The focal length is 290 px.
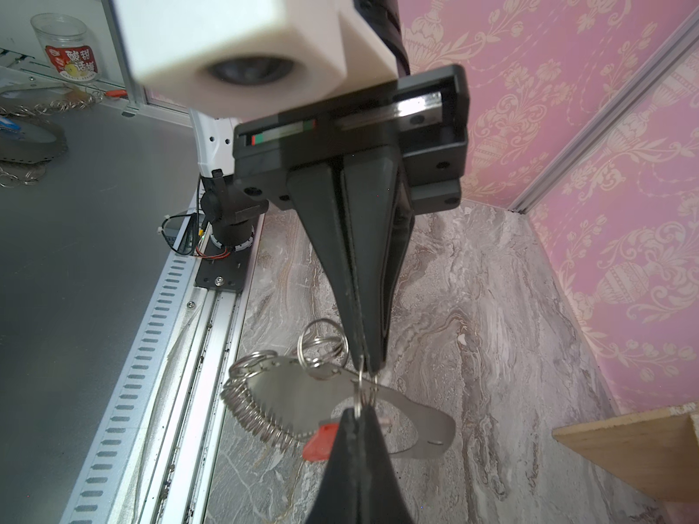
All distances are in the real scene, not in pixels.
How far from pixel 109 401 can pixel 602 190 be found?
0.989m

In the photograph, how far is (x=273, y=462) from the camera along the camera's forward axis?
37.3cm

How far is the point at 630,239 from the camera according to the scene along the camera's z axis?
608 mm

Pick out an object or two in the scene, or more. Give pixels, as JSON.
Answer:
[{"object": "keyring", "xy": [299, 398]}]

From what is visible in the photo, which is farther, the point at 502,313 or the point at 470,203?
the point at 470,203

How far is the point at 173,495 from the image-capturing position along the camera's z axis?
1.100 ft

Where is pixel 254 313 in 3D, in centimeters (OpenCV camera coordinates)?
(-14.6, 7.4, 46.6)

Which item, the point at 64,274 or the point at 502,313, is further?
the point at 502,313

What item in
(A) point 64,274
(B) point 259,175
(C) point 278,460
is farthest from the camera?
(A) point 64,274

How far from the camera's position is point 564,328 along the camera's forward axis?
0.644 metres

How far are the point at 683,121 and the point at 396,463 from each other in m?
0.789

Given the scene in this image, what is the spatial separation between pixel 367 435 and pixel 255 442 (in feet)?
1.197

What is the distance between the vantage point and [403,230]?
0.151 metres

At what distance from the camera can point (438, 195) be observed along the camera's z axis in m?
0.145

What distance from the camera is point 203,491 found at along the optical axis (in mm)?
343

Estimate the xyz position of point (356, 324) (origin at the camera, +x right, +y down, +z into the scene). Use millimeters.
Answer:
(3, 23, 116)

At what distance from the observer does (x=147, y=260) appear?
0.462 meters

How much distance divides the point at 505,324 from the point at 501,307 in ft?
0.118
